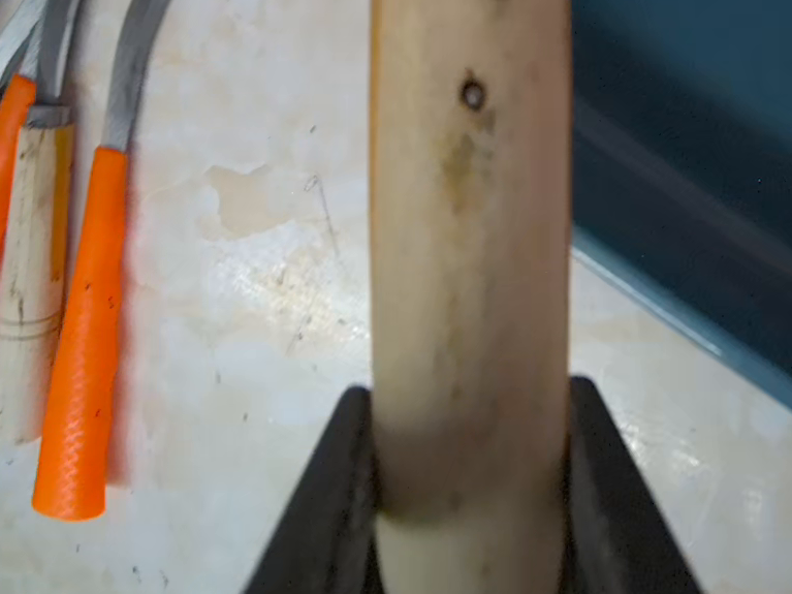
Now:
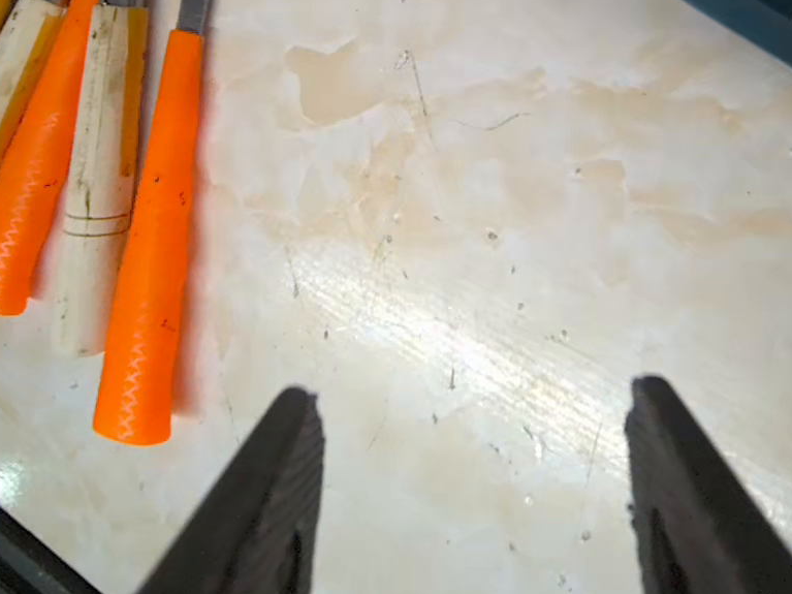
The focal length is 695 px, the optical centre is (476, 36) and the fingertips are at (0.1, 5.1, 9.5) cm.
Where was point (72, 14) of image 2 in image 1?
out of view
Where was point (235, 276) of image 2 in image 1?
[161, 366]
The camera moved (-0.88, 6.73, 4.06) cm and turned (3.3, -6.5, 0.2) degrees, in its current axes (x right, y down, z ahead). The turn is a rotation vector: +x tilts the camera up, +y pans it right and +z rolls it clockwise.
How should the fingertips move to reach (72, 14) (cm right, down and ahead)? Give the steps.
In image 1: out of view, so can't triangulate
Estimated depth ≈ 29.5 cm
Right of the camera = (x - centre x) * depth / focal length = (72 - 476) * 29.5 / 695 = -17.1 cm
Down from the camera = (y - centre y) * depth / focal length = (14 - 36) * 29.5 / 695 = -0.9 cm
From the fingertips = (right, down, depth) - fingertips = (-17.1, -0.9, 29.5) - (0.1, 5.1, 9.5) = (-17.2, -6.0, 20.0) cm
Between the fingers? no
